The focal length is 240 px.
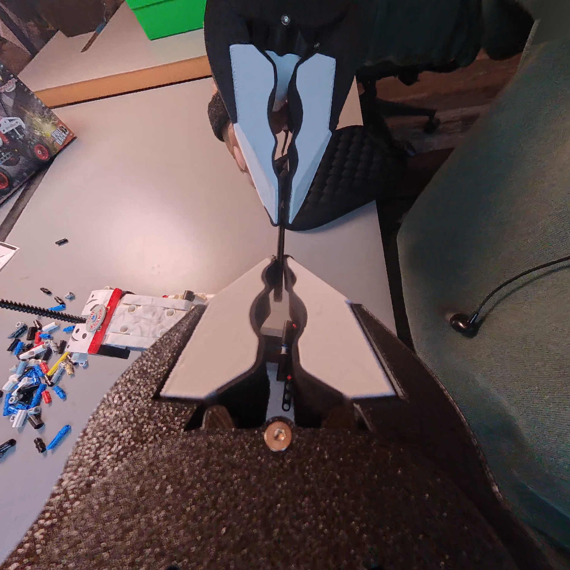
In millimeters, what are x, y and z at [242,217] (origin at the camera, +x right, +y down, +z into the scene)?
(-58, -92, 326)

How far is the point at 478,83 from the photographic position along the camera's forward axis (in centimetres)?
134.4

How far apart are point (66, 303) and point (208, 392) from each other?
0.365m

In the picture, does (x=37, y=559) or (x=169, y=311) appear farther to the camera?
(x=169, y=311)

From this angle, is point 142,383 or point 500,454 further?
point 500,454

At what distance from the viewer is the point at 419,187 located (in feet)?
1.195

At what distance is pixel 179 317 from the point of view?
0.187 meters

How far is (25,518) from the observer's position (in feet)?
0.715

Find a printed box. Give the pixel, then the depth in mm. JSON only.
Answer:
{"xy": [21, 132], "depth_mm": 421}

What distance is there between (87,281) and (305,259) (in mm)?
296

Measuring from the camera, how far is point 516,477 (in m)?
0.142

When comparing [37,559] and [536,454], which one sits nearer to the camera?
[37,559]

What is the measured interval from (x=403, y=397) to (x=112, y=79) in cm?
75.7

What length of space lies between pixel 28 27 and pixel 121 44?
0.678 m

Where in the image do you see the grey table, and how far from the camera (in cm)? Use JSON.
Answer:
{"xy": [148, 197], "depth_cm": 37.5}

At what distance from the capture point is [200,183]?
0.368m

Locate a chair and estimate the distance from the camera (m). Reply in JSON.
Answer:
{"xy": [475, 237], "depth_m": 0.172}

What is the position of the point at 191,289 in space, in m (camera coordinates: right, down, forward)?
(-0.115, 0.005, 0.292)

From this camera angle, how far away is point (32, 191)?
0.437 m

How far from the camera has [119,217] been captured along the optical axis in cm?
36.8
